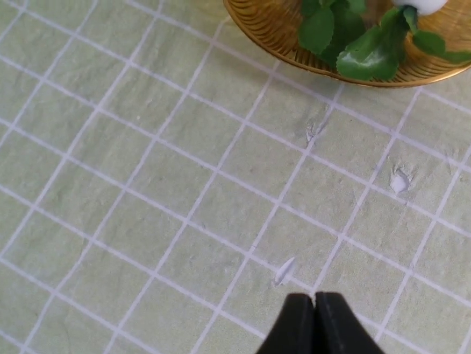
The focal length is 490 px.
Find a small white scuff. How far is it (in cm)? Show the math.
Position in the image: (285, 270)
Edges: (275, 285), (294, 257)
Size in pixels = √((294 - 275)² + (285 - 257)²) = 34 px
Actual size ≈ 2.2 cm
Distance from the camera = focal length · actual size / size in pixels = 490 · 2.2 / 34 = 31.7 cm
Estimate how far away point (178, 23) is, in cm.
35.4
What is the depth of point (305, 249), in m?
0.318
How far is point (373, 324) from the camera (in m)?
0.306
